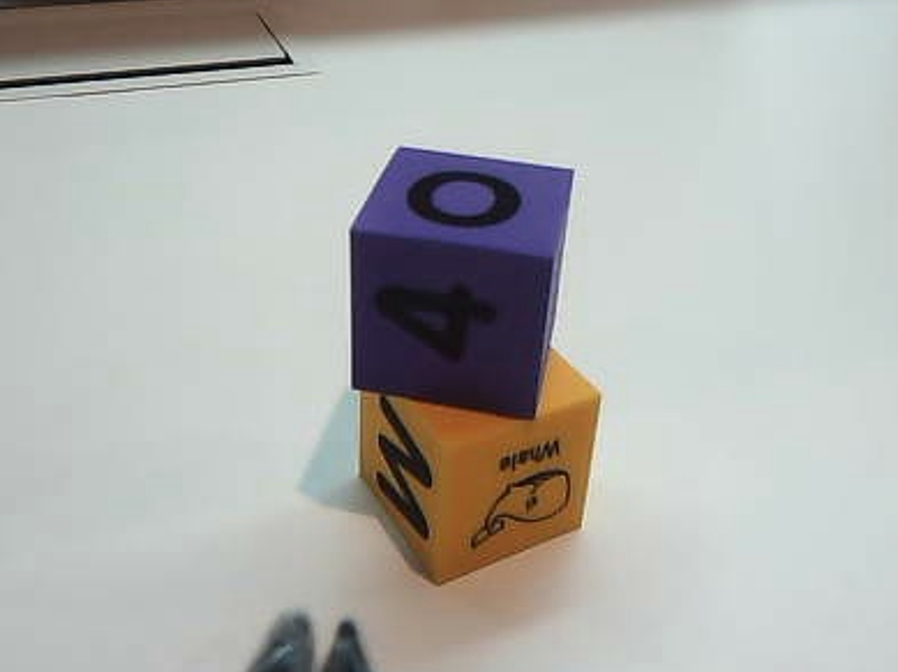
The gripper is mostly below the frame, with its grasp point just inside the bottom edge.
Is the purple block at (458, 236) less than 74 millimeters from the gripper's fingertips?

no

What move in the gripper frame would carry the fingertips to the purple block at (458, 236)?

right: 16 millimeters / down: 45 millimeters / forward: 162 millimeters

